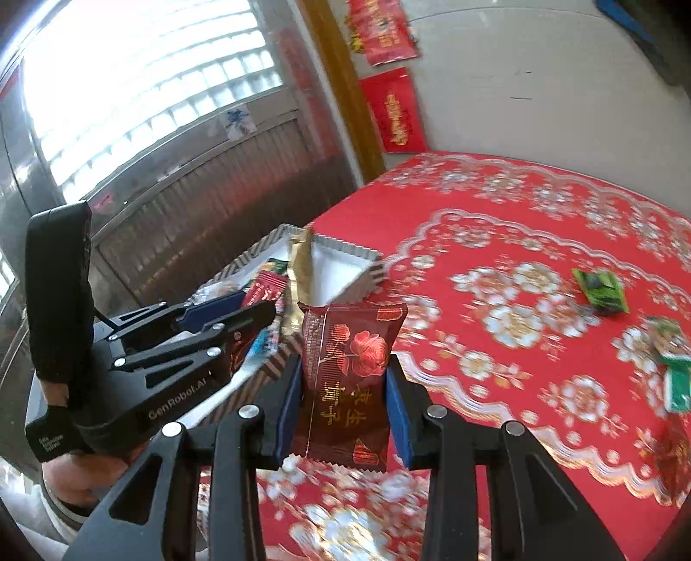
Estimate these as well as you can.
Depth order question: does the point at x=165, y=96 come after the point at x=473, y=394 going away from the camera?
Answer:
yes
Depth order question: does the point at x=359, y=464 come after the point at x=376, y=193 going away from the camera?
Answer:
no
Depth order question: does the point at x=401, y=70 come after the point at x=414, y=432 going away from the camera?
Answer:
yes
